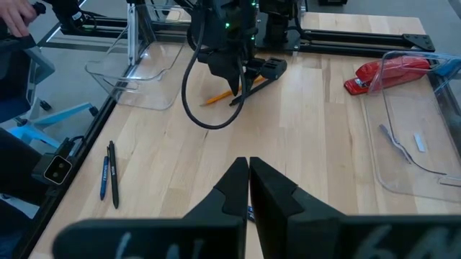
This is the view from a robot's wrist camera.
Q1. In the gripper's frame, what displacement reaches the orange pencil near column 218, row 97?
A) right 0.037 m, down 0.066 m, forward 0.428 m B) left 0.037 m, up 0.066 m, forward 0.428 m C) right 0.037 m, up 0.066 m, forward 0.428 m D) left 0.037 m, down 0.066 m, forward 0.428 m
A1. D

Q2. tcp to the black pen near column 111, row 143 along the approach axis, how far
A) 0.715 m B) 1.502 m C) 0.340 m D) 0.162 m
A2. C

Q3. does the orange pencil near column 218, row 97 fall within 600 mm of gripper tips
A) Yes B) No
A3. A

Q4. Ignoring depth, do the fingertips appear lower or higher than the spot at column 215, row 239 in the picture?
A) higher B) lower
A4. A

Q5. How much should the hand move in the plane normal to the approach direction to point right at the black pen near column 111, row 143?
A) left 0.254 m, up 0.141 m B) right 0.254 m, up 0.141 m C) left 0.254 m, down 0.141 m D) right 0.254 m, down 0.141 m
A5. C

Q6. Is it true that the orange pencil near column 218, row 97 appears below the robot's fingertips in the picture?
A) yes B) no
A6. B

